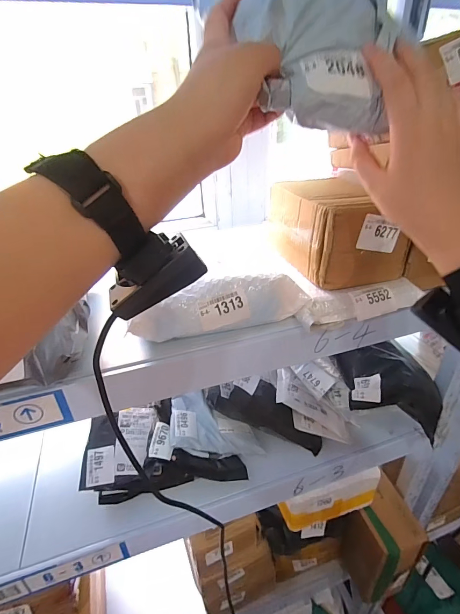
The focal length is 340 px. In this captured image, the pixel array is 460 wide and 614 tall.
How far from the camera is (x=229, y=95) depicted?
0.214 meters

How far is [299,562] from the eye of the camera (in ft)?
2.632

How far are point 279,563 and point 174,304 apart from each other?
783mm

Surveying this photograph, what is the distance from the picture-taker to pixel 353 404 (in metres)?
0.502

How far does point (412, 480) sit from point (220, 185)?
0.806m

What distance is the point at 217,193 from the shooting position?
2.635ft

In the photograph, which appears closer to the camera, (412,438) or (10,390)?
(10,390)

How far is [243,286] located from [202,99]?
0.204 m

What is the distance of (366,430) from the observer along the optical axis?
631 mm

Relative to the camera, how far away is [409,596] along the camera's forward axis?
1.022 m

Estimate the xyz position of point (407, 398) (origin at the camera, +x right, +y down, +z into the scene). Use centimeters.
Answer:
(27.3, 14.1, 51.6)

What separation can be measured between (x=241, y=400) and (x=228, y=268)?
230 millimetres

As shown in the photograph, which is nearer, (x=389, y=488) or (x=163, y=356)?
(x=163, y=356)

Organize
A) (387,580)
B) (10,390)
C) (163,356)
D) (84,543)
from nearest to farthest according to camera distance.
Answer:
(10,390) < (163,356) < (84,543) < (387,580)

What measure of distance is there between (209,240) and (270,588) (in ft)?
2.741

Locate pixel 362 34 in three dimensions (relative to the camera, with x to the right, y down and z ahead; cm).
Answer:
(10.4, -21.4, 26.4)

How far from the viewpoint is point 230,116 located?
22.2 cm

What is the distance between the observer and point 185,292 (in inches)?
14.57

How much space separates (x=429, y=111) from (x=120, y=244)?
0.254 meters

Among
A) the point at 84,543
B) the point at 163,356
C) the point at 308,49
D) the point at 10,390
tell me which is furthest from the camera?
the point at 84,543

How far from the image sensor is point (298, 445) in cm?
61.0

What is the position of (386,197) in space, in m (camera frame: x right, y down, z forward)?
(0.133, -0.094, 0.286)

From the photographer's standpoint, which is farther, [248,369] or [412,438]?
[412,438]
